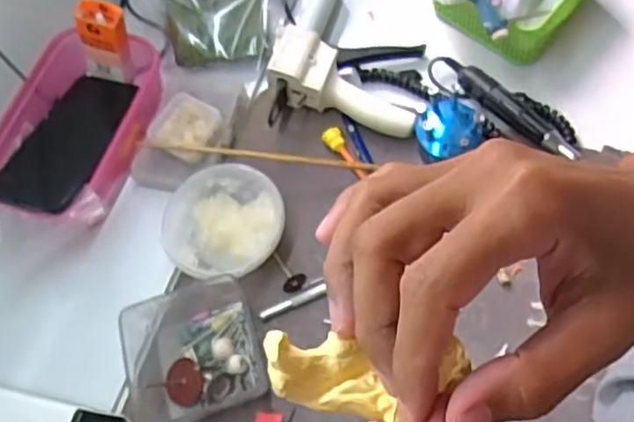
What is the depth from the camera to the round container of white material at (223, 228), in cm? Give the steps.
Edge pixels: (162, 221), (285, 221)
True size across the line of sight ≈ 10.8 cm
Size in pixels = 285 - 162 = 123 px
Focal length ≈ 670 px
Depth = focal length × true size / size in pixels = 670 × 10.8 / 123 = 58.8 cm
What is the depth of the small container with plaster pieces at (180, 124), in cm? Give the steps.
Edge pixels: (157, 114), (214, 143)
True size across the line of sight ≈ 6.1 cm
Size in pixels = √((214 - 157)² + (143 - 114)²) = 64 px
Depth = focal length × true size / size in pixels = 670 × 6.1 / 64 = 63.9 cm
